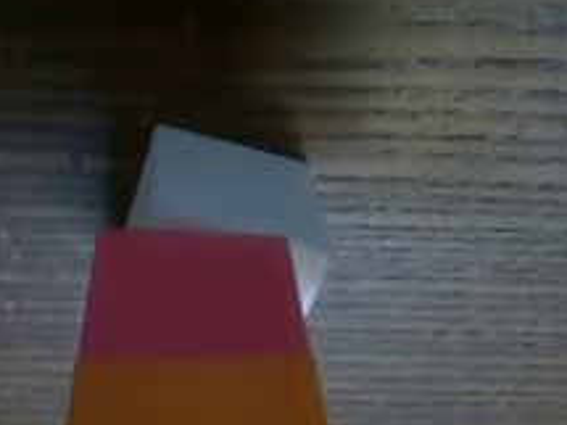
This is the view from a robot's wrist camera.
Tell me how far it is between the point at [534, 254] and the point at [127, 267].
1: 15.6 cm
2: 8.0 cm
2
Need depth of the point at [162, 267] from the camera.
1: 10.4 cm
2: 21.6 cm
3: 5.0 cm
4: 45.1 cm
1
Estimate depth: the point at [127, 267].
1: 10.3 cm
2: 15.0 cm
1
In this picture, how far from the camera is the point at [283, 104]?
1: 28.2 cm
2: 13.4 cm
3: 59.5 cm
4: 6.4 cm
2
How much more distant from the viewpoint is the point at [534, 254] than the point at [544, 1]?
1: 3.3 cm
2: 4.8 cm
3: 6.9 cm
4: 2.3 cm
4
